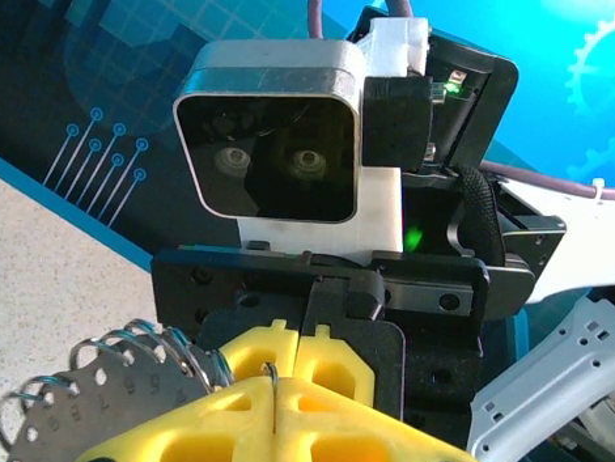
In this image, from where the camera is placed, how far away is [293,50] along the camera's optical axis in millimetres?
119

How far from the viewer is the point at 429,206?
0.235 meters

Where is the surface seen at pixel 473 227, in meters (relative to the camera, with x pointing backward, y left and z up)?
(-0.228, -0.072, 0.002)

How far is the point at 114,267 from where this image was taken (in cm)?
64.3

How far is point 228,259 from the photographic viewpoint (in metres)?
0.153

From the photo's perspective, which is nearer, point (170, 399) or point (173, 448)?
point (173, 448)

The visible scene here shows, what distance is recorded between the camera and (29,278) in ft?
1.741

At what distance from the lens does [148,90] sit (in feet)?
2.174

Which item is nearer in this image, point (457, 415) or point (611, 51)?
point (457, 415)

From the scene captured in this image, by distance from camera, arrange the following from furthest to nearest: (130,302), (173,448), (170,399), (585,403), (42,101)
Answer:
(42,101) → (130,302) → (585,403) → (170,399) → (173,448)

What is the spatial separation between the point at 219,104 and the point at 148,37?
597 mm

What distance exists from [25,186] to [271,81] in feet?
2.259

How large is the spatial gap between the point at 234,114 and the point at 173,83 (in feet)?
1.928

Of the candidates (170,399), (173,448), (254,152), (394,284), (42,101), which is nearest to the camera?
(173,448)

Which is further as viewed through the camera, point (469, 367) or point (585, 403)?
point (585, 403)

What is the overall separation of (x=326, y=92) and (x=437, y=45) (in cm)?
8.9

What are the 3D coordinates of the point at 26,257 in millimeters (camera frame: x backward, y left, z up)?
(-554, 318, -30)

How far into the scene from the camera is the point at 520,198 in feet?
0.942

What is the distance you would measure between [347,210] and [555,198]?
206 mm

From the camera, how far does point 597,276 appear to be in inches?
12.30

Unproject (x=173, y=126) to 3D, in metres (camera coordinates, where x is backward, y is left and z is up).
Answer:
(-0.678, 0.183, 0.142)

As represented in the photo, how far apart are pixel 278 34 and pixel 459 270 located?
55.2cm

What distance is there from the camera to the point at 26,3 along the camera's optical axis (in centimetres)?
62.3
